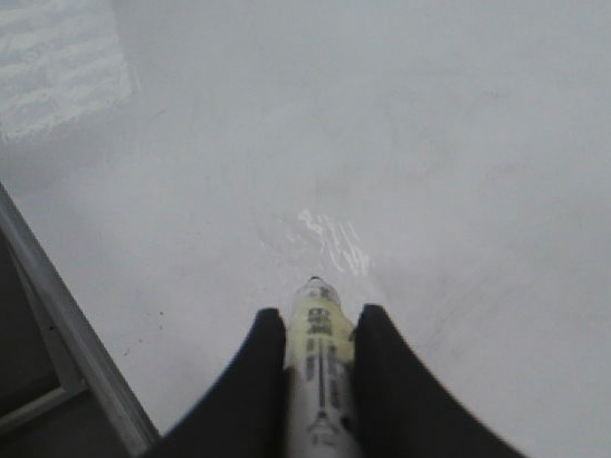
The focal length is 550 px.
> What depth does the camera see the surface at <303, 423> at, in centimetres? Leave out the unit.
8.7
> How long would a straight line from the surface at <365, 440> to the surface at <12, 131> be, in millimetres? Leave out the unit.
468
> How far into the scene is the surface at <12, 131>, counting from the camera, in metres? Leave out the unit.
0.464
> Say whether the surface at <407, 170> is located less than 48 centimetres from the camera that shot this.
Yes
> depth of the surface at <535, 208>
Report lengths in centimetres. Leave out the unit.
21.9
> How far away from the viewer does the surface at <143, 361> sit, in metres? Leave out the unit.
0.314
